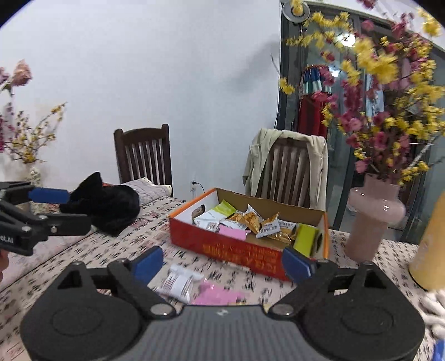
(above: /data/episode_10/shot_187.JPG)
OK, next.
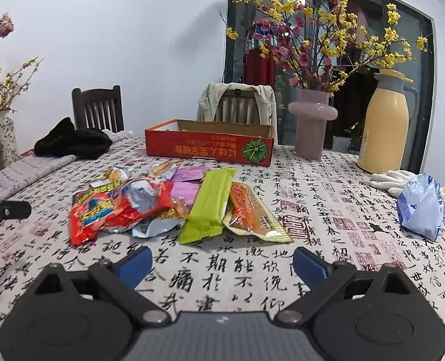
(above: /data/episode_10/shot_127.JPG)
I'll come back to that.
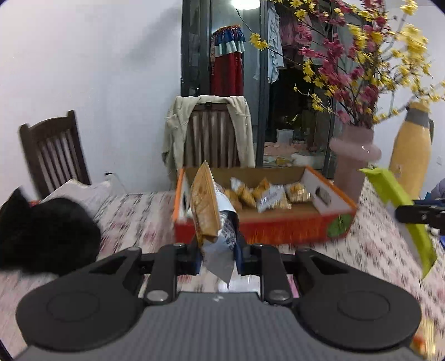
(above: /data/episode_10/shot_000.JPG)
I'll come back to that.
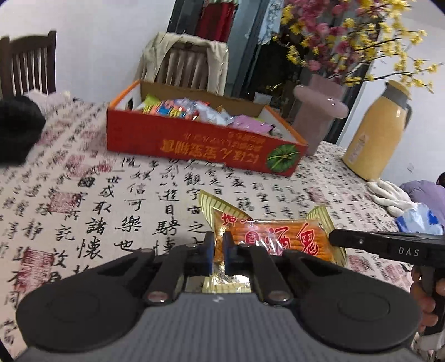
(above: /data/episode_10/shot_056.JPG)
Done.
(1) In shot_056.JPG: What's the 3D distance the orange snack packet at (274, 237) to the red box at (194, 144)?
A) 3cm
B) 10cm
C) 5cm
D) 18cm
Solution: D
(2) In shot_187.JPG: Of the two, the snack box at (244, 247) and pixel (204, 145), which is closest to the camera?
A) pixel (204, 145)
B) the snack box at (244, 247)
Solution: B
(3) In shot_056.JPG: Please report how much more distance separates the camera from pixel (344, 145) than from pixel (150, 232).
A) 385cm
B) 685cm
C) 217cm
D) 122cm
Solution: C
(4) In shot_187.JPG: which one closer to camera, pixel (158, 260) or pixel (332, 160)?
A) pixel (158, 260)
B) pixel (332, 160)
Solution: A
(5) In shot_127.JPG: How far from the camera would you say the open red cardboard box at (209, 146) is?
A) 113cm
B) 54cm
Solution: B
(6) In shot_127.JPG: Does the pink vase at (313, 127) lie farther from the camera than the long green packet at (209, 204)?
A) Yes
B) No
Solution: A
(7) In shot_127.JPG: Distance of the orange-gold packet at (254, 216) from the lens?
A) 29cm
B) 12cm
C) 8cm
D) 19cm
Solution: A
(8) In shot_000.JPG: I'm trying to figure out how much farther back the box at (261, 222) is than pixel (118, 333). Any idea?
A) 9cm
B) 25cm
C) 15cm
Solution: B
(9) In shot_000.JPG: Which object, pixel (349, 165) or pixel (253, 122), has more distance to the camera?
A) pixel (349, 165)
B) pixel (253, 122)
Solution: B
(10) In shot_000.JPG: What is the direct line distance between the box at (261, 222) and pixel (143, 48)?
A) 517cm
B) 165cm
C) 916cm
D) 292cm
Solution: B
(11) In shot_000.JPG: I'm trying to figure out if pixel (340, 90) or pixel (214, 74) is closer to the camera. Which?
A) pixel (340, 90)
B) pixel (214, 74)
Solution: A
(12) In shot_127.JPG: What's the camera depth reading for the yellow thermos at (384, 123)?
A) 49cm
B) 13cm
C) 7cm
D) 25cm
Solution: A
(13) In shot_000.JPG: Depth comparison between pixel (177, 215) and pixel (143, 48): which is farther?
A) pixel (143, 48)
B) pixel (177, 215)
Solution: A
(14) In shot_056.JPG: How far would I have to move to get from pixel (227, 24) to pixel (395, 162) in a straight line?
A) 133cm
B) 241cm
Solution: B
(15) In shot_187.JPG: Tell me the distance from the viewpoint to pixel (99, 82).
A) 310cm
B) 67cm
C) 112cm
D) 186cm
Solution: B
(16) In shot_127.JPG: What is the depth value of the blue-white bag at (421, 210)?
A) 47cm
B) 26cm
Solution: B
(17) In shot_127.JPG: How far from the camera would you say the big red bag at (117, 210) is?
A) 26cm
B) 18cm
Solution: A
